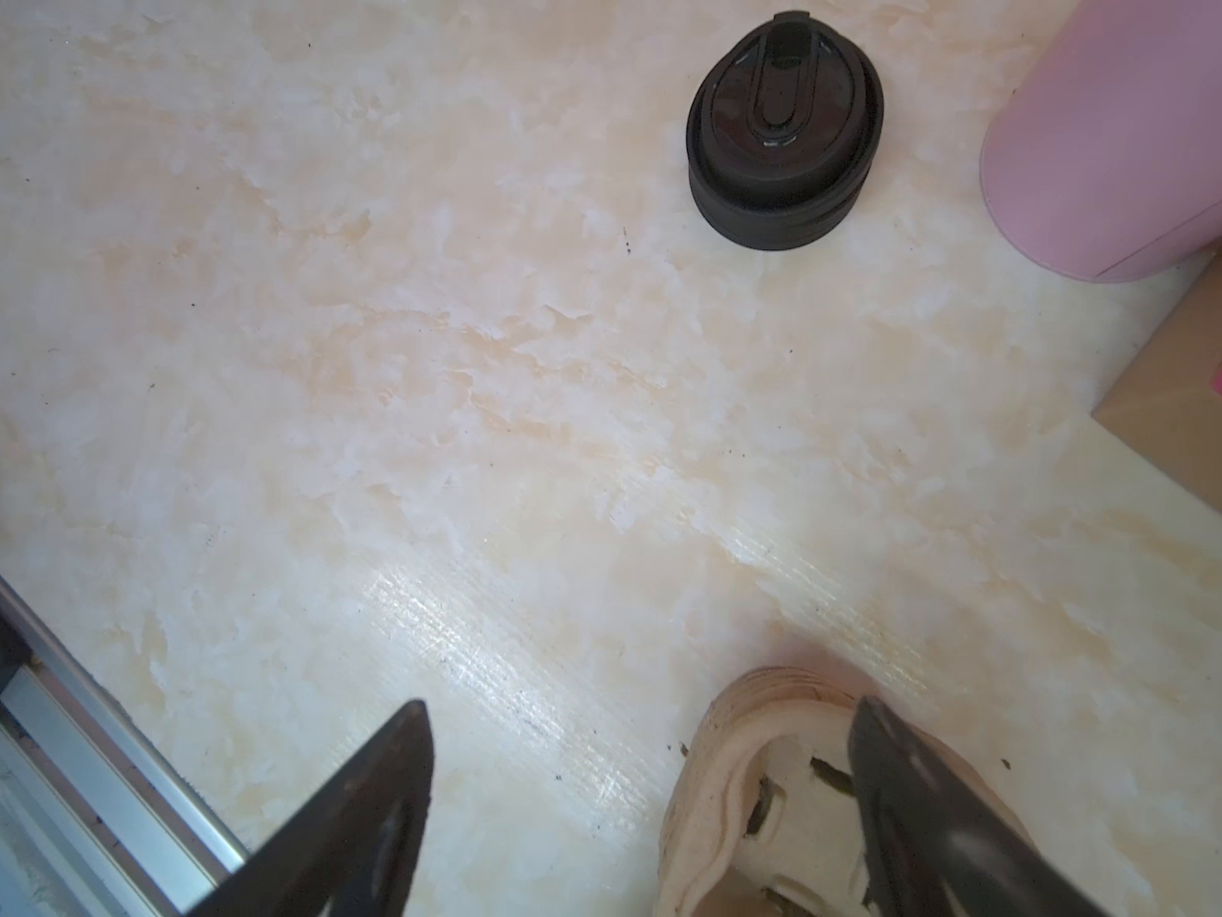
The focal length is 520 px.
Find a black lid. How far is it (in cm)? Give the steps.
Pixel: (788, 104)
Opposite edges: (701, 84), (862, 183)
Apparent size = √((862 − 701)² + (183 − 84)²) = 189 px
Actual size ≈ 8.6 cm
Depth = focal length × actual size ÷ apparent size = 520 × 8.6 ÷ 189 = 23.7 cm
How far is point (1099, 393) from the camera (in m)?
0.242
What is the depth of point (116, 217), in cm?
32.2
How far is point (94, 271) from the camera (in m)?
0.319
